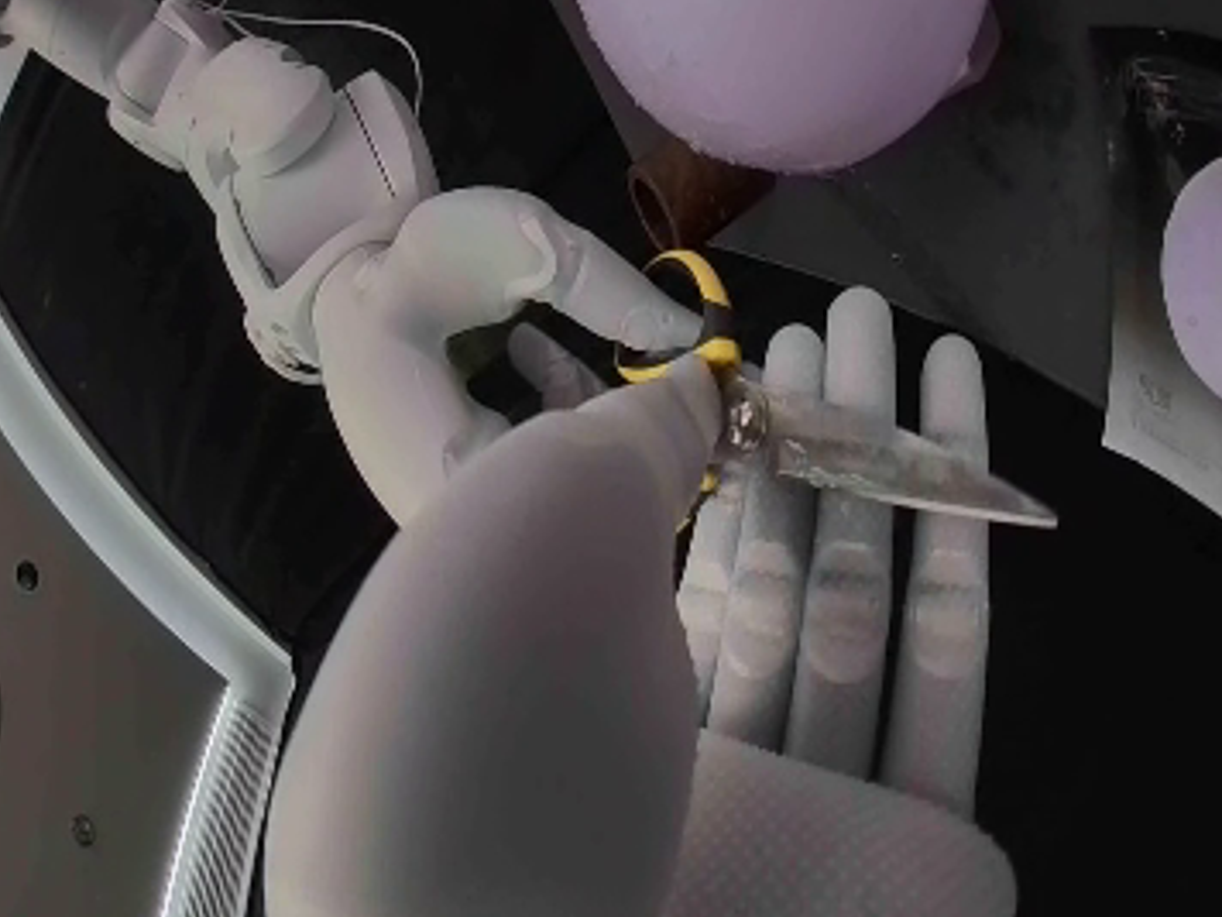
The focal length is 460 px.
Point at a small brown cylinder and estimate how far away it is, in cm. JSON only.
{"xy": [681, 194], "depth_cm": 32.7}
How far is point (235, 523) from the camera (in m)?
1.175
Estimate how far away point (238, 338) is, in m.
0.982
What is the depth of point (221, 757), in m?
1.016
